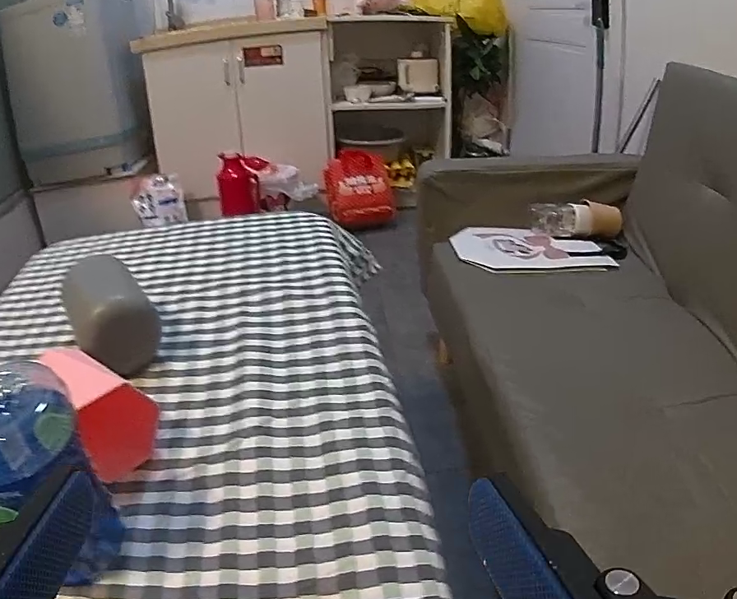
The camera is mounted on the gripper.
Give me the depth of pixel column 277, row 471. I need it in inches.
11.2 in.
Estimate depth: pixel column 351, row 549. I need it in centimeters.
23.8 cm.
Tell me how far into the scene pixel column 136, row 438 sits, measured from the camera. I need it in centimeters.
27.6 cm.
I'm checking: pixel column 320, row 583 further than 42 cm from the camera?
No.
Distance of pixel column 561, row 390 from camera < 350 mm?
No.
